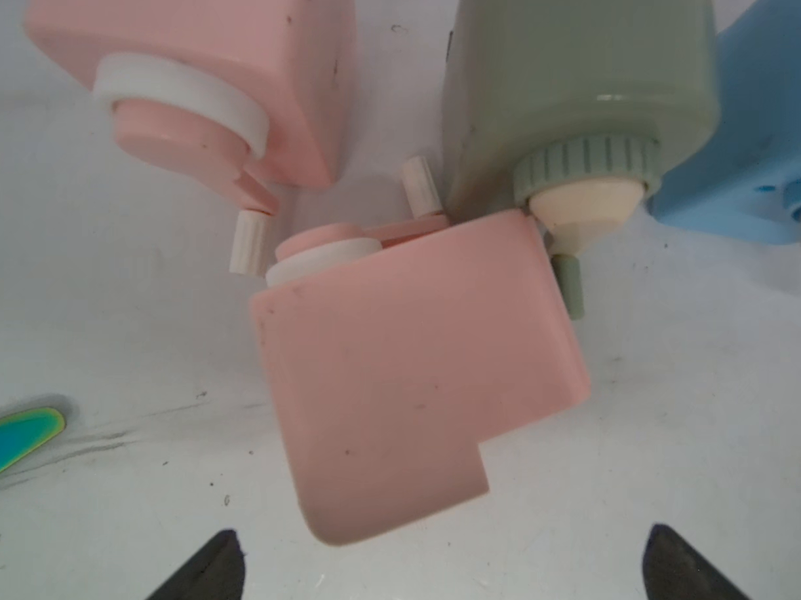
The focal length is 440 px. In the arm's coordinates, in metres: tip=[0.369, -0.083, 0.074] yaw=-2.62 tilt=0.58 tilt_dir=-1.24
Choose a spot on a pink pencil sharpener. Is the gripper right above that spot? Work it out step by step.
Pink pencil sharpener: at (413, 377)
Spot straight below the gripper: (421, 533)
Gap right in the image: about -0.002 m
Gap up in the image: about 0.033 m
Image right, in the arm's axes = (cos(yaw), sin(yaw)) = (cos(-2.62), sin(-2.62)) = (-0.867, -0.498)
Image up, in the arm's axes = (-sin(yaw), cos(yaw)) = (0.498, -0.867)
Move = gap right * image right + gap up * image up = -0.002 * (-0.867, -0.498) + 0.033 * (0.498, -0.867) = (0.018, -0.028) m
Target = tip + move = (0.369, -0.083) + (0.018, -0.028) = (0.387, -0.111) m
Distance to move = sqrt(0.018^2 + (-0.028)^2) = 0.033 m
Lined up (within 0.02 m)? 0.033 >= 0.02, so no
